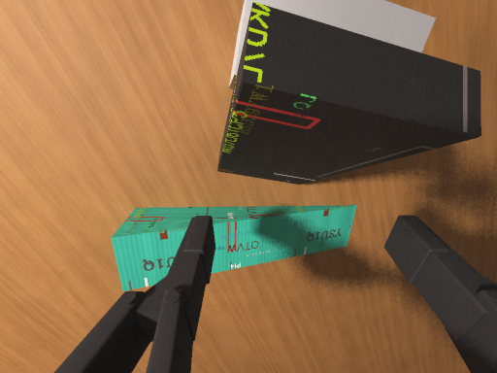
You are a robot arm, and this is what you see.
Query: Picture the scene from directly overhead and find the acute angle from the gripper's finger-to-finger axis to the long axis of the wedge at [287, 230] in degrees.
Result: 3
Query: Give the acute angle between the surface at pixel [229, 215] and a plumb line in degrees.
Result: 0
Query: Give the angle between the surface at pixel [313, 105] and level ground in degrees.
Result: 63
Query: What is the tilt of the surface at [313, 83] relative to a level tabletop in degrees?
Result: 27
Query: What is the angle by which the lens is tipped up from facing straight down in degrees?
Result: 22
